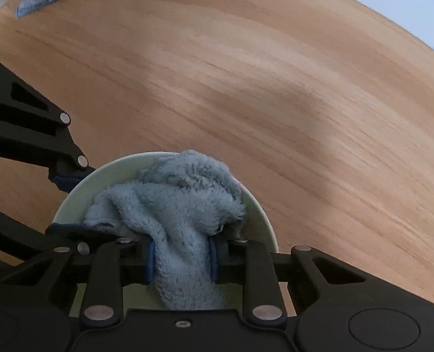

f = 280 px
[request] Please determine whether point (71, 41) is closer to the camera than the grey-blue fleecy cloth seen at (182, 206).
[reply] No
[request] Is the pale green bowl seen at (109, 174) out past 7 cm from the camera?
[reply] Yes
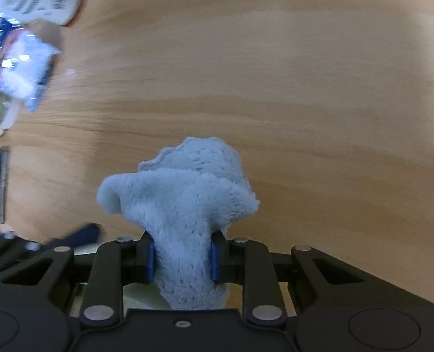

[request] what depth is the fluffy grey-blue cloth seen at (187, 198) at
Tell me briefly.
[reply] That's 11.6 cm.
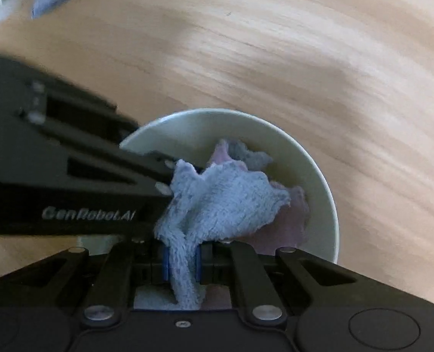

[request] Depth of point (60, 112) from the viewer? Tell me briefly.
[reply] It's 13.5 cm away.
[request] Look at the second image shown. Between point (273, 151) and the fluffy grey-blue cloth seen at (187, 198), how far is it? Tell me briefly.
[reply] The distance is about 10.5 cm.
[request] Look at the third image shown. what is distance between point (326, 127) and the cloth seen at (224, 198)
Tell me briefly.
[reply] I'd say 12.1 cm.
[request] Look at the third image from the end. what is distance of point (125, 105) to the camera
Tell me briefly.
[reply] Looks like 22.7 cm.
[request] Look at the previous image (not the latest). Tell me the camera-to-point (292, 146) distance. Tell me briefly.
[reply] 19.7 cm, roughly.
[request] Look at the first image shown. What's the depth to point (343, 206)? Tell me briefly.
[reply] It's 20.4 cm away.
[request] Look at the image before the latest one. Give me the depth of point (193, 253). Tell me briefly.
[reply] The camera is 11.0 cm from point (193, 253).
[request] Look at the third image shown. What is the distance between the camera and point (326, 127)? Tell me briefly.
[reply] The camera is 19.7 cm from point (326, 127).
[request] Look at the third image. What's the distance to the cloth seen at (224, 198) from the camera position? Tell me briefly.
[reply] The depth is 11.5 cm.
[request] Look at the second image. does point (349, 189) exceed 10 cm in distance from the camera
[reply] Yes
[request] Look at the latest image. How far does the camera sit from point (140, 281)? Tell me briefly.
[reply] That's 9.1 cm.
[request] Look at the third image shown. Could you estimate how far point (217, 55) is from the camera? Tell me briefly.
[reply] Maybe 22.2 cm.
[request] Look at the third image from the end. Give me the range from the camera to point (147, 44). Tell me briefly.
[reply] Estimated at 24.6 cm.
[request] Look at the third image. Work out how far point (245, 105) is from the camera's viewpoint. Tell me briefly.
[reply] The camera is 21.0 cm from point (245, 105).
